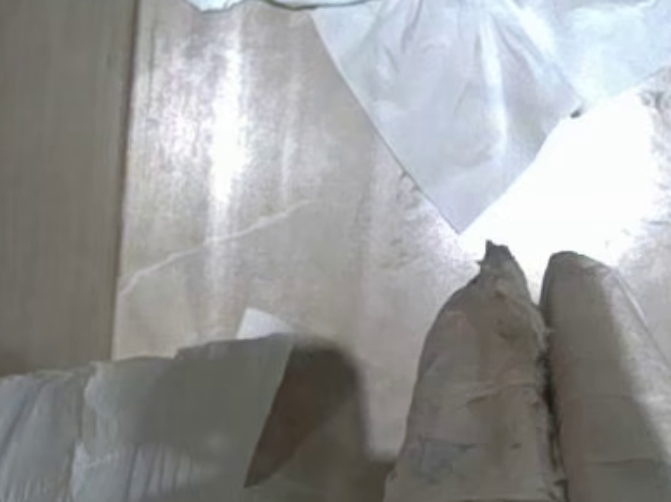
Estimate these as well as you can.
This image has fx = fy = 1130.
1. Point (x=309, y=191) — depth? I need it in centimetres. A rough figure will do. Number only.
58
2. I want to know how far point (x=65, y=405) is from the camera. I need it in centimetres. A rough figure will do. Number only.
22
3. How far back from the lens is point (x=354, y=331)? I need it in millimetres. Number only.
581
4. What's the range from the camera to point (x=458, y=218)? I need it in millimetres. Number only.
576
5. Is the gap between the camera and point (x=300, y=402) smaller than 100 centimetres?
yes
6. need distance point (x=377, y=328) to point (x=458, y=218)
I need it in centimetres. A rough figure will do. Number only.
7
